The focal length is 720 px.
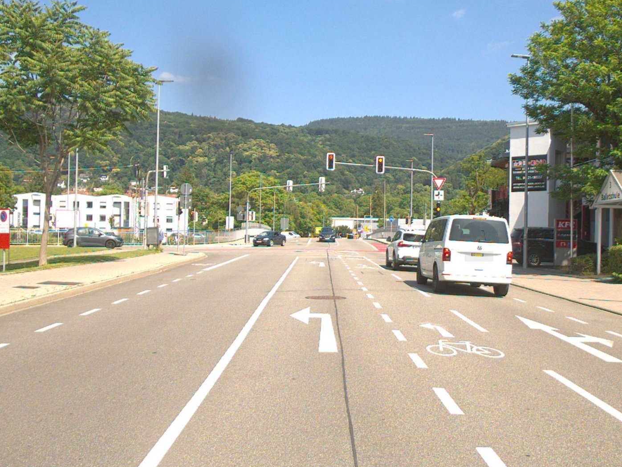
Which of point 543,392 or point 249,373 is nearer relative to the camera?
point 543,392

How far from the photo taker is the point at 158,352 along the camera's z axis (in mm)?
8892

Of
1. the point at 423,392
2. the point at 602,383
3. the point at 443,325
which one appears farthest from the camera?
the point at 443,325

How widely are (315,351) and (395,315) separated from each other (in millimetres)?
3972

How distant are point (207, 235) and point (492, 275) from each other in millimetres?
56656

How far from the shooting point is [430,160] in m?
45.1

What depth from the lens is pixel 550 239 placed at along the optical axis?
3261 cm

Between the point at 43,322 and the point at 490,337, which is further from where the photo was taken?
the point at 43,322

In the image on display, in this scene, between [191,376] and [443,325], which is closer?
[191,376]

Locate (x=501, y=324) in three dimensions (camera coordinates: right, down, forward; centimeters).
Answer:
(321, 145, 1199)

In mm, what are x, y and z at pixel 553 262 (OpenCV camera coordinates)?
(10971, 1241, 32061)

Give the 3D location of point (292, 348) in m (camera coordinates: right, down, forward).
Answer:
(-0.24, 1.39, 9.14)

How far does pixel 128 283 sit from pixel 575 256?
16489mm

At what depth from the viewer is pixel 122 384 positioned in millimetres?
7157

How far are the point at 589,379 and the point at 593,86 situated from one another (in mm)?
19633

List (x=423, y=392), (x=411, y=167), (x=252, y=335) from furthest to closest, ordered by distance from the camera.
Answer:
1. (x=411, y=167)
2. (x=252, y=335)
3. (x=423, y=392)

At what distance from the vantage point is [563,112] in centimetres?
2936

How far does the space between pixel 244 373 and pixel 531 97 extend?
22.9 m

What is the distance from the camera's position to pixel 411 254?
92.0 feet

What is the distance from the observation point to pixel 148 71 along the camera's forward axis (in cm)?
2516

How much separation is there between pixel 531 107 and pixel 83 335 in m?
21.9

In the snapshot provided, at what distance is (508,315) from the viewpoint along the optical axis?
13315 millimetres

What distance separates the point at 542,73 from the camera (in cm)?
2580
